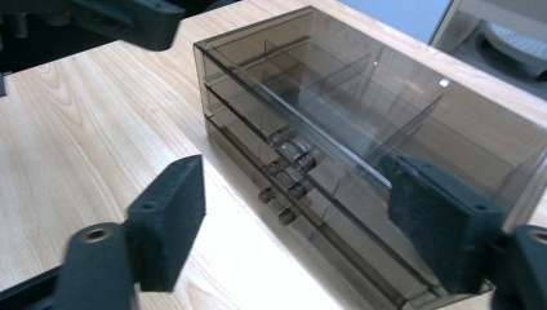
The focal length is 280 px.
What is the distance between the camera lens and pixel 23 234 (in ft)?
0.737

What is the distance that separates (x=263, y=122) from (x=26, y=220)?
0.216 metres

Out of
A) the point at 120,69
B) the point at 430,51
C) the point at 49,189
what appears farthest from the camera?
the point at 430,51

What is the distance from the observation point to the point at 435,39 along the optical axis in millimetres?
1265

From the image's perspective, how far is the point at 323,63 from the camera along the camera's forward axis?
0.968 ft

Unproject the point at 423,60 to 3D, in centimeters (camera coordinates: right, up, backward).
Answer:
(22.6, 14.2, -41.7)

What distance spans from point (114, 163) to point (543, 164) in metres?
0.333

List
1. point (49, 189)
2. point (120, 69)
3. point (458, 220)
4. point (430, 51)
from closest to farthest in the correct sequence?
point (458, 220) → point (49, 189) → point (120, 69) → point (430, 51)

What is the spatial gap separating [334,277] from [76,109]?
32.1 centimetres

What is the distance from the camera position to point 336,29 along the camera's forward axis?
0.266m

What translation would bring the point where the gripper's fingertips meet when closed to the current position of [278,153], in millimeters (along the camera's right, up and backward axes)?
(-5, 8, -88)

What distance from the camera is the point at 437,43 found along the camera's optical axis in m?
1.277

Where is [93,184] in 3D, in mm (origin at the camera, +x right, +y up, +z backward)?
(-165, -27, -256)

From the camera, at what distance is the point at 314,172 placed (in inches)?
7.04

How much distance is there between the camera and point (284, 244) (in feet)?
0.756

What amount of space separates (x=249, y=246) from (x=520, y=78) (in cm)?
177.6

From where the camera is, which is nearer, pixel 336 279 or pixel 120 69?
pixel 336 279

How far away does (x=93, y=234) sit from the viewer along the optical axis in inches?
2.44

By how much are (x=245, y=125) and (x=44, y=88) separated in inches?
11.13

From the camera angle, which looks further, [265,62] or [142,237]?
[265,62]

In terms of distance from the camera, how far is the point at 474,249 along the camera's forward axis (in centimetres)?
6.4

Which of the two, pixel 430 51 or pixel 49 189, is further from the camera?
pixel 430 51

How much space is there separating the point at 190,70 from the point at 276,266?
0.272 meters

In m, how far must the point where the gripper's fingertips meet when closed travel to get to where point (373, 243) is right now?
0.089

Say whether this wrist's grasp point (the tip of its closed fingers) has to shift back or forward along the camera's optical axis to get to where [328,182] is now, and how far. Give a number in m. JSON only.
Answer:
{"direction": "forward", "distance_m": 0.060}

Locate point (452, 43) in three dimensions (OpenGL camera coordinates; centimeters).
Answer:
(93.4, 58.0, -144.9)

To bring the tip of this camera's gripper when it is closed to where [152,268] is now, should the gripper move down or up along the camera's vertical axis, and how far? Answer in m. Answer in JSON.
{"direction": "down", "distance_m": 0.022}
